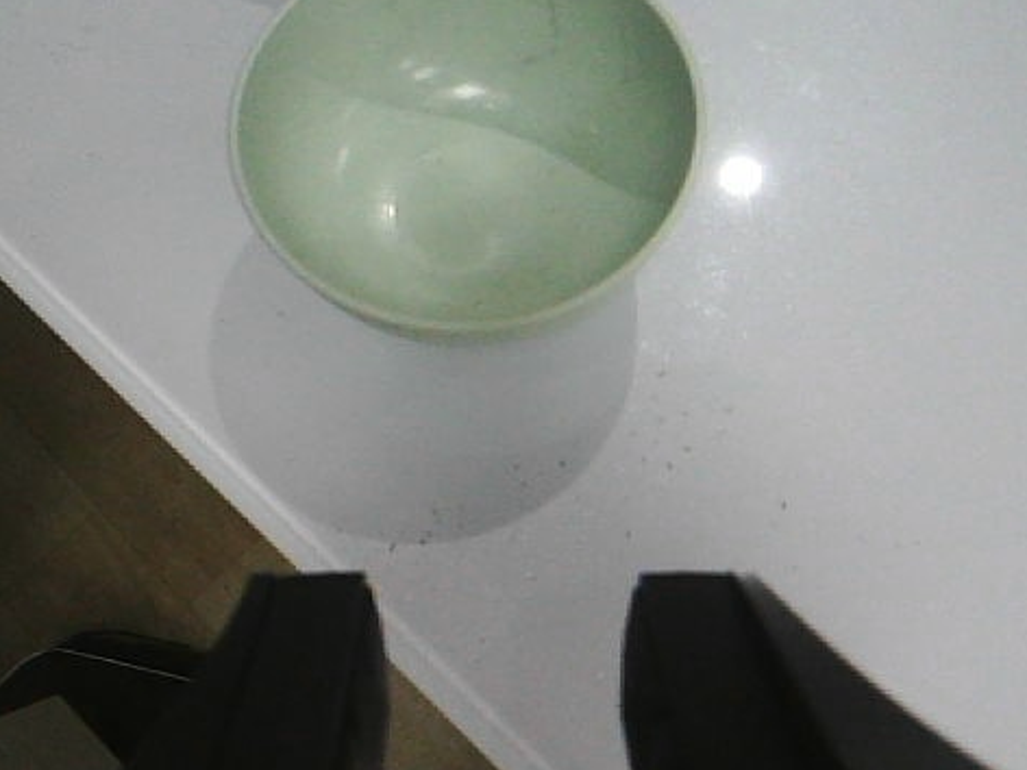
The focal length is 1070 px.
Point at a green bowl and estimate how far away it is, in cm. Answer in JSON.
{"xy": [468, 107], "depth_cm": 36.5}
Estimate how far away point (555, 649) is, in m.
0.314
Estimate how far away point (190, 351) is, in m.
0.351
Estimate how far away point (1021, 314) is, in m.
0.348
